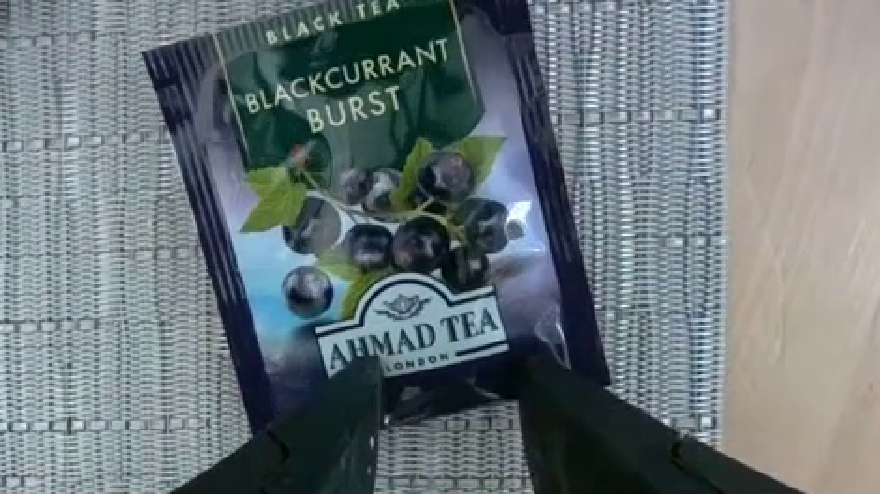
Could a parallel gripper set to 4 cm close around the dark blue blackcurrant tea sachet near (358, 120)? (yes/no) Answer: No.
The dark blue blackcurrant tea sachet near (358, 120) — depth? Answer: It's roughly 4.1 in from the lens.
